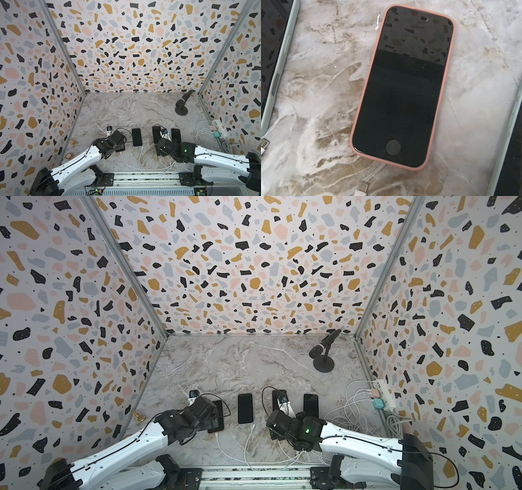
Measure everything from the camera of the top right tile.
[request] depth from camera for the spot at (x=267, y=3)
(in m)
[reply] 0.229 m
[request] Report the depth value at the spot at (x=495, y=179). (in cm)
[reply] 18.6 cm
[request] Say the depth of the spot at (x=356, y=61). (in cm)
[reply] 22.6 cm
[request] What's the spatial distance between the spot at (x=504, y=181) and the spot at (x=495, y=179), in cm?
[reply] 0.8 cm
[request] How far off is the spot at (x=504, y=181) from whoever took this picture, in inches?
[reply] 7.3 in
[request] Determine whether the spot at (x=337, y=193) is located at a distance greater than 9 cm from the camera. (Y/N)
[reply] Y
